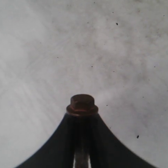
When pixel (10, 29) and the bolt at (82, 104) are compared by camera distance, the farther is pixel (10, 29).
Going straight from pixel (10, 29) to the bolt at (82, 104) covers 0.173 metres.
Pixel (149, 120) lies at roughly 0.216 metres from the camera.
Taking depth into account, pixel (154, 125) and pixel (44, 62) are 0.157 metres apart.
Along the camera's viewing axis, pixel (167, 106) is 0.216 metres out.
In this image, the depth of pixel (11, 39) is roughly 0.222 metres.
